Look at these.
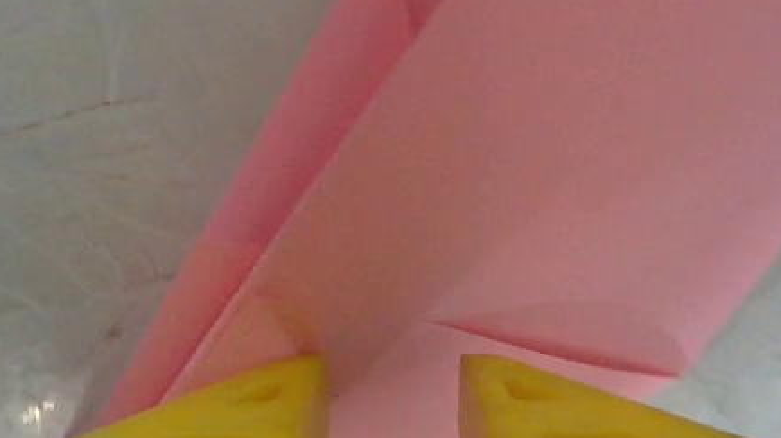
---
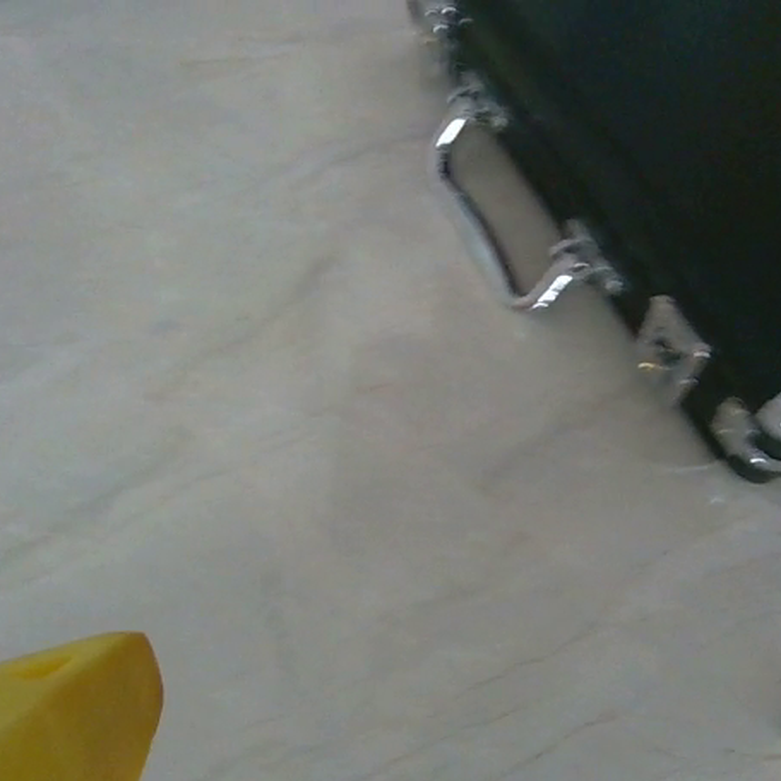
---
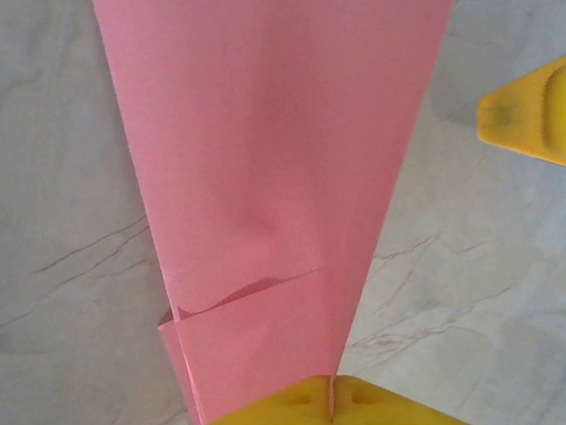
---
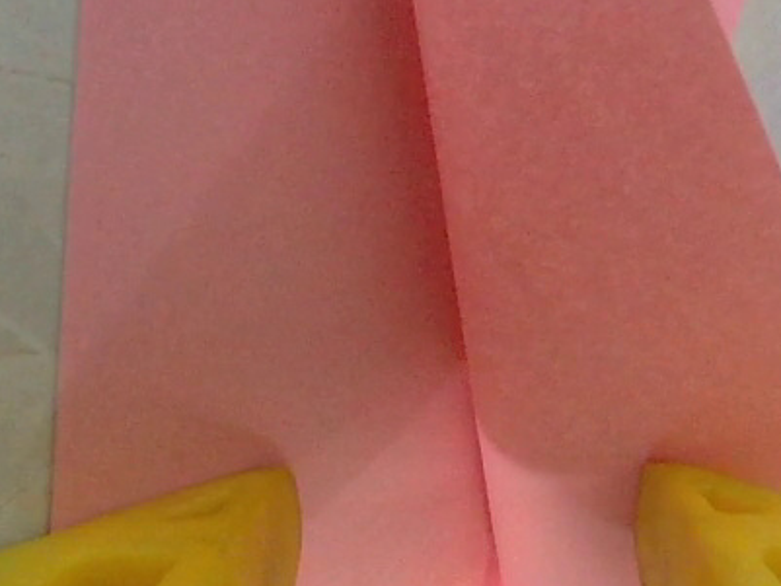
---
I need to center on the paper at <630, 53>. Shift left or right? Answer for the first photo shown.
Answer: Right.
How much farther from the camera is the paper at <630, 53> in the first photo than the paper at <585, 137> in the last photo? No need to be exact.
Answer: 3 centimetres.
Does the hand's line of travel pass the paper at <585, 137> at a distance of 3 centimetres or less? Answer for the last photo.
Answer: No.
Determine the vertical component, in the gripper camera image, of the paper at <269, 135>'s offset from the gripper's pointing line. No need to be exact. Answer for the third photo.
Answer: Up 4 centimetres.
